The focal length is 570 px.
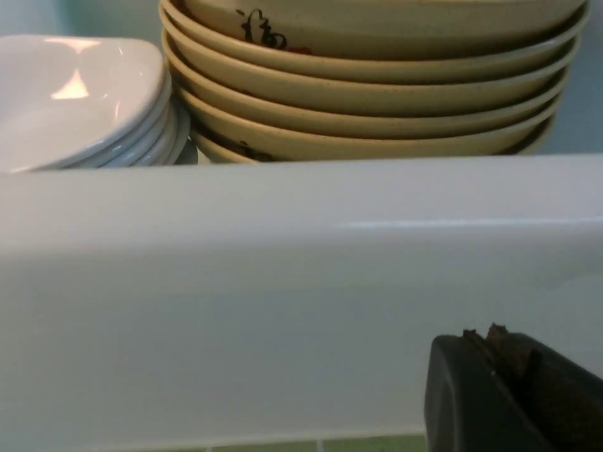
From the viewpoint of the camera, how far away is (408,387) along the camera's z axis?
0.701ft

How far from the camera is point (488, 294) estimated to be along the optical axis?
6.85 inches

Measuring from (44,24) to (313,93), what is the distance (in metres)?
0.31

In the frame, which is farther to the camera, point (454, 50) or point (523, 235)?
point (454, 50)

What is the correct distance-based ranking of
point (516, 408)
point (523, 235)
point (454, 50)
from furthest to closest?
point (454, 50) > point (523, 235) > point (516, 408)

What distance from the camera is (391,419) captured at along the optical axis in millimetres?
232

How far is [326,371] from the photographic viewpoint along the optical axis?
0.20 m

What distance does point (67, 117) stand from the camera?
28.1 cm

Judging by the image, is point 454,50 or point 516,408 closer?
point 516,408

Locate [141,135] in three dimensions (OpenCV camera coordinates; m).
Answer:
(-0.075, -0.043, 0.262)

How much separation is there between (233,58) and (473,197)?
0.16m

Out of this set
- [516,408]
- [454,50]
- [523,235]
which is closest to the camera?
[516,408]

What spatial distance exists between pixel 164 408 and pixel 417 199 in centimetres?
12.4

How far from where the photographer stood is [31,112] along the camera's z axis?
0.29 meters

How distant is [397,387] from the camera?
0.21 meters

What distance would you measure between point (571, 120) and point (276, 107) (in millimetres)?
161

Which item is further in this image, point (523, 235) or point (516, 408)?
point (523, 235)

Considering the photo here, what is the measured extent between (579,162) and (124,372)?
155 millimetres

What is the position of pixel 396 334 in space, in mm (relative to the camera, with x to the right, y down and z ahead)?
(31, 35, 187)

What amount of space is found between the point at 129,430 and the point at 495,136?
206mm

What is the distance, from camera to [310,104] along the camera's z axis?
10.67 inches

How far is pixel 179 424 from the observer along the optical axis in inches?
8.63

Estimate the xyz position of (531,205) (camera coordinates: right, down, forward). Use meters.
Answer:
(0.062, -0.005, 0.159)
